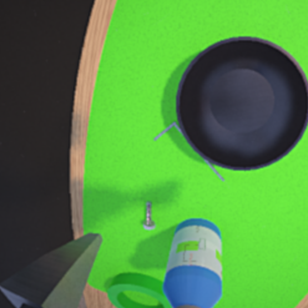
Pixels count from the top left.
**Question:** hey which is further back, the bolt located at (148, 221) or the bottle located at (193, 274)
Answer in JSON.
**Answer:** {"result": "bolt"}

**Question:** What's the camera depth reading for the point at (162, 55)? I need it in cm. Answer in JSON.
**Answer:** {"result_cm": 20.7}

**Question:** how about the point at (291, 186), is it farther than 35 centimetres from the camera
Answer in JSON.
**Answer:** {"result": false}

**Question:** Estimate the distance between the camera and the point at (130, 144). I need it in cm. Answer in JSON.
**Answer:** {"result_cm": 24.8}

